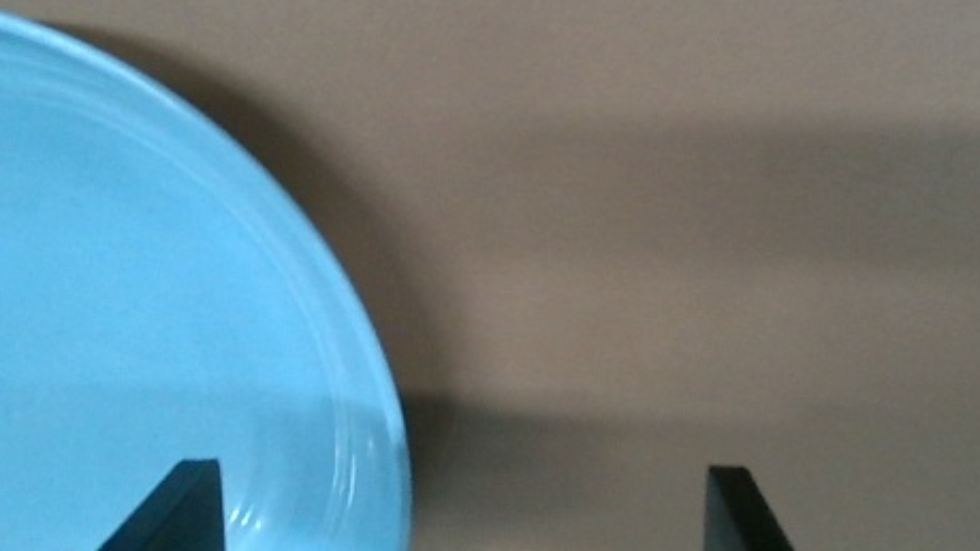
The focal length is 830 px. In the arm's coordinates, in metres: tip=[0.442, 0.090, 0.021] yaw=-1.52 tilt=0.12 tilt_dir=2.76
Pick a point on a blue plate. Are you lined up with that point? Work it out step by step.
Blue plate: pixel (54, 353)
Where the gripper would land: (484, 417)
Error right in the picture ~ -0.097 m
Error up in the picture ~ 0.017 m
Picture right, in the arm's axes = (cos(yaw), sin(yaw)) = (cos(-1.52), sin(-1.52)) = (0.051, -0.999)
Picture up, in the arm's axes = (-sin(yaw), cos(yaw)) = (0.999, 0.051)
Move = error right * picture right + error up * picture up = -0.097 * (0.051, -0.999) + 0.017 * (0.999, 0.051) = (0.012, 0.098) m
Target = tip + move = (0.442, 0.090) + (0.012, 0.098) = (0.454, 0.188) m
Distance to move = sqrt(0.012**2 + 0.098**2) = 0.099 m
Lined up (within 0.02 m)? 0.099 >= 0.02, so no
